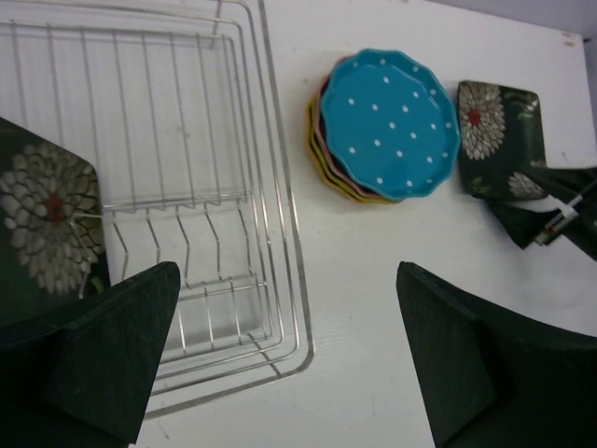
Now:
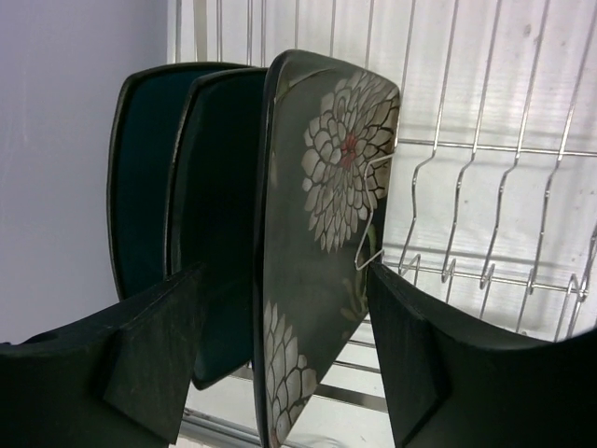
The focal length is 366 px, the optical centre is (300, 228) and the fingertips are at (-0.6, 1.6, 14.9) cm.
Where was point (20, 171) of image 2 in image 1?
out of view
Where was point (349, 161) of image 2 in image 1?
[58, 219]
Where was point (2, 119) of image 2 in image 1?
out of view
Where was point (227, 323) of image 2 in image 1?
out of view
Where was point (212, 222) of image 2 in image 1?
out of view
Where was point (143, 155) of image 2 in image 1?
out of view
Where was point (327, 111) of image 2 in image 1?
[22, 170]
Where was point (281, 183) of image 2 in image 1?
out of view
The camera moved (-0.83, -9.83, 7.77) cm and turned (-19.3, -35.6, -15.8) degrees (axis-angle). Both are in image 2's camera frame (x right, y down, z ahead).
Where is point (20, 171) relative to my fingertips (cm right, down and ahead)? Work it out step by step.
In image 1: out of view, so can't triangulate
Estimated depth ≈ 27.0 cm
Right of the camera ≈ -21.1 cm
Down from the camera ≈ -4.3 cm
From the fingertips = (right, down, depth) - fingertips = (-21.1, -4.3, 27.0) - (-0.6, 1.6, 14.9) = (-20.5, -5.9, 12.1) cm
Between the fingers? no
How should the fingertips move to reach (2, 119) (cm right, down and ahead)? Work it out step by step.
In image 1: out of view, so can't triangulate
Estimated depth ≈ 25.2 cm
Right of the camera ≈ -20.9 cm
Down from the camera ≈ -7.7 cm
From the fingertips = (right, down, depth) - fingertips = (-20.9, -7.7, 25.2) - (-0.6, 1.6, 14.9) = (-20.3, -9.3, 10.3) cm
Between the fingers? no
